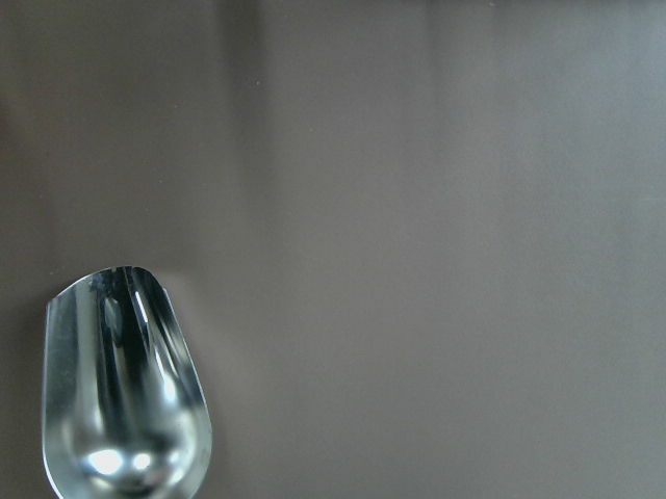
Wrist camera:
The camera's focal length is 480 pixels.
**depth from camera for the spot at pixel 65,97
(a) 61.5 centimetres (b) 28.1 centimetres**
b

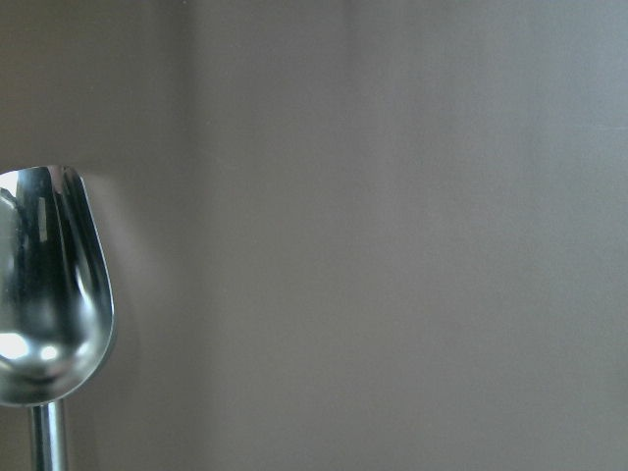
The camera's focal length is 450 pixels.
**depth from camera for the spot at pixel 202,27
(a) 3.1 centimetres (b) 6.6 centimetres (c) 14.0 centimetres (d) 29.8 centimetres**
d

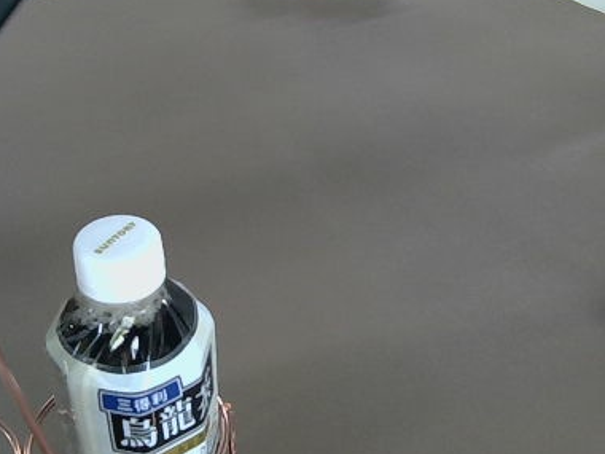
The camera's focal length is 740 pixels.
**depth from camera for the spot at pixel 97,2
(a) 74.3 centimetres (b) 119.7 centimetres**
b

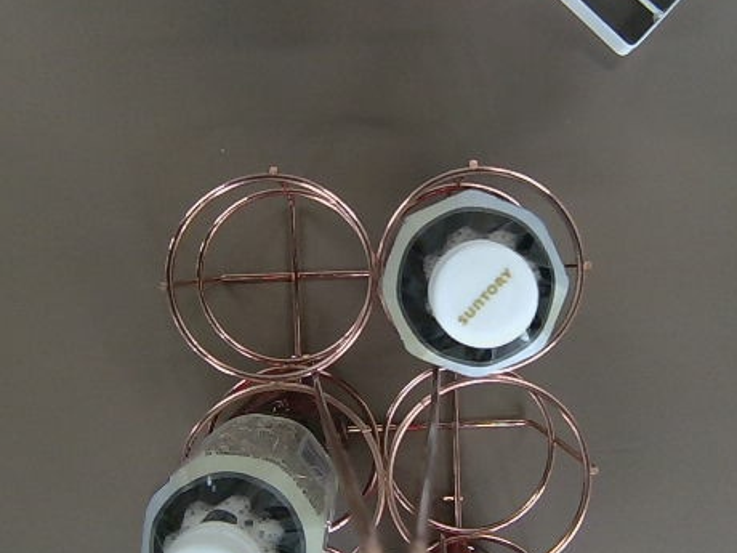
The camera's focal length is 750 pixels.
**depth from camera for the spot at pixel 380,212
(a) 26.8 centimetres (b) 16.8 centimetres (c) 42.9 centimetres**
c

